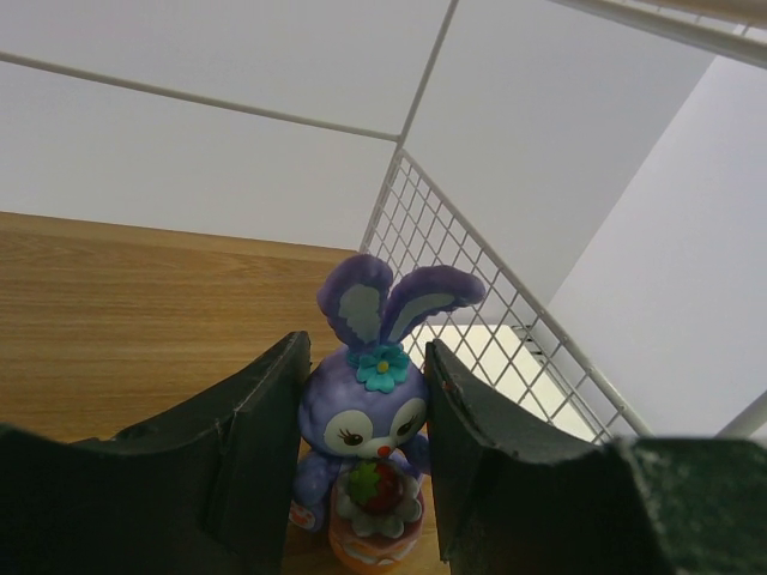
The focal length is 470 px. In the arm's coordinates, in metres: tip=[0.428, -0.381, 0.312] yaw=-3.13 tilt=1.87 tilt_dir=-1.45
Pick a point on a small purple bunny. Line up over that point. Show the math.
Small purple bunny: pixel (366, 394)
Where the gripper would land: (326, 434)
Gap right in the image ≈ -0.006 m (as if seen from straight overhead; perspective puts the point's pixel right of the landing spot)
Gap up in the image ≈ -0.044 m (as if seen from straight overhead; perspective puts the point's pixel above the landing spot)
Image right, in the arm's axes = (cos(yaw), sin(yaw)) = (cos(-3.13), sin(-3.13)) = (-1.000, -0.012)
Image up, in the arm's axes = (-sin(yaw), cos(yaw)) = (0.012, -1.000)
Move = gap right * image right + gap up * image up = -0.006 * (-1.000, -0.012) + (-0.044) * (0.012, -1.000) = (0.005, 0.044) m
New position = tip + move = (0.428, -0.381) + (0.005, 0.044) = (0.433, -0.337) m
Distance to move = sqrt(0.005^2 + 0.044^2) = 0.044 m
Lined up before the move (within 0.02 m)? 0.044 >= 0.02, so no
